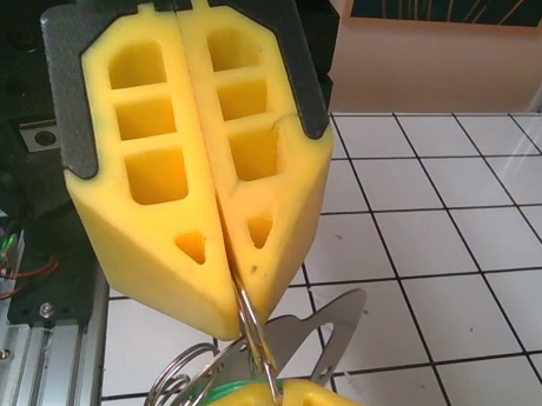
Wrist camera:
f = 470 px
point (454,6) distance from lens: 70 cm
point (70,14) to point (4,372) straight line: 38 cm
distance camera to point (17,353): 39 cm
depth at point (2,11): 11 cm
